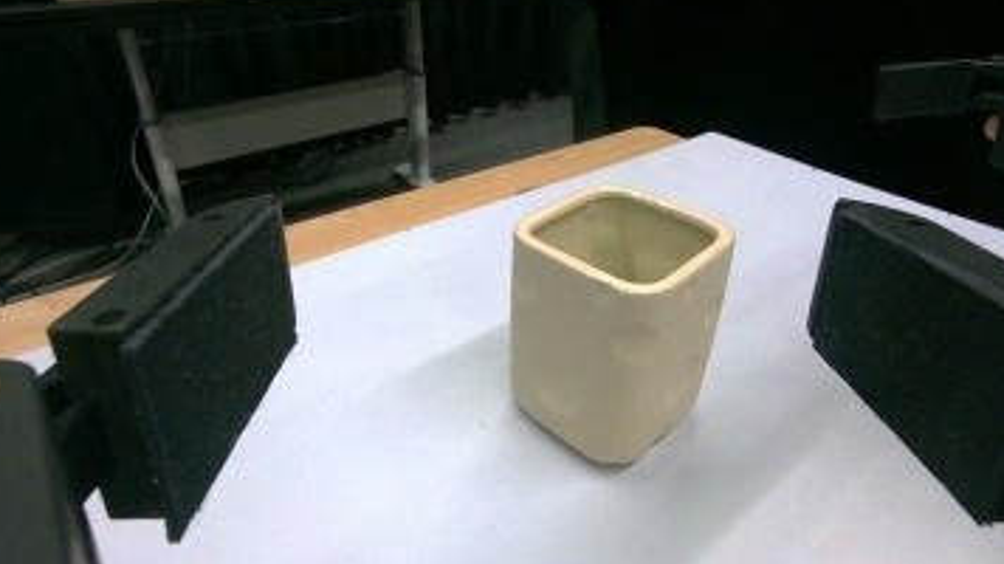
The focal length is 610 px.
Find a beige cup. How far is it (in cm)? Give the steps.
Position in the image: (621, 260)
Edges: (577, 451), (635, 192)
Size in the image = √((635 - 577)² + (451 - 192)²) = 265 px
Physical size ≈ 13.1 cm
Distance from the camera = focal length × physical size / size in the image = 610 × 13.1 / 265 = 30.2 cm
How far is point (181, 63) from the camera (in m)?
1.852
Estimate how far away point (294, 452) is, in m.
0.305
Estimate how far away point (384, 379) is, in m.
0.352
